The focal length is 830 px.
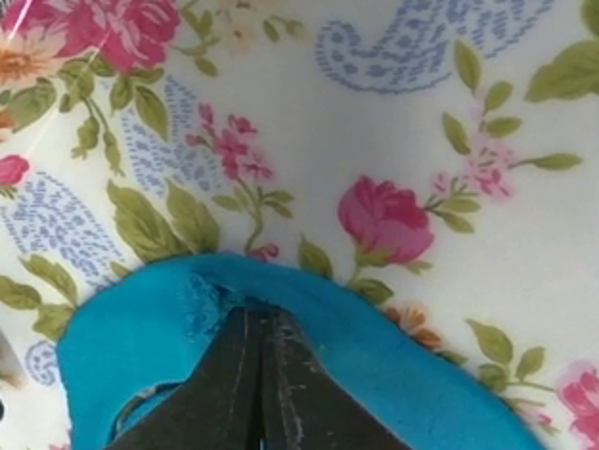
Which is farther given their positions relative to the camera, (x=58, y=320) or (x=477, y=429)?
(x=58, y=320)

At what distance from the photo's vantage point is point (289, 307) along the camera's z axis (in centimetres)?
14.7

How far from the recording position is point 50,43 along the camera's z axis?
133 mm

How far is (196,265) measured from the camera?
6.01 inches

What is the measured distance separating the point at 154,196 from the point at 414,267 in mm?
49

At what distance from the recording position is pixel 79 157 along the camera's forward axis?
0.501 feet

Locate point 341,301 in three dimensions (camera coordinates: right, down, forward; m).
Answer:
(0.007, 0.013, 0.145)

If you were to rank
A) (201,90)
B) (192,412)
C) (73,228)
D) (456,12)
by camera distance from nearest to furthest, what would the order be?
(192,412) → (456,12) → (201,90) → (73,228)

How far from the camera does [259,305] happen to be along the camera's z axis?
0.146 m

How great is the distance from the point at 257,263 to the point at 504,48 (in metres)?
0.058

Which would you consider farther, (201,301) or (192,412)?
(201,301)

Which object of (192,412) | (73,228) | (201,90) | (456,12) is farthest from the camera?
(73,228)

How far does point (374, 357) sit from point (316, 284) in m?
0.016

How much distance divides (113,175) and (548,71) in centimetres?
7.8

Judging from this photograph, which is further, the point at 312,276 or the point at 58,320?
the point at 58,320

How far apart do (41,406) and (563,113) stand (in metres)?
0.138

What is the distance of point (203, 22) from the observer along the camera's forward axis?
0.130m

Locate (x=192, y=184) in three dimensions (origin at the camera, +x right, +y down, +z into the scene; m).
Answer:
(-0.019, -0.007, 0.146)

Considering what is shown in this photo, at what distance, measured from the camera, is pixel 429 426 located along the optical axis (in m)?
0.145

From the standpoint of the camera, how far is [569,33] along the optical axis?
112mm

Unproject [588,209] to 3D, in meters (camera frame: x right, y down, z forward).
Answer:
(0.042, -0.002, 0.122)

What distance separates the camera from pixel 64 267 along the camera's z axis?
168 mm
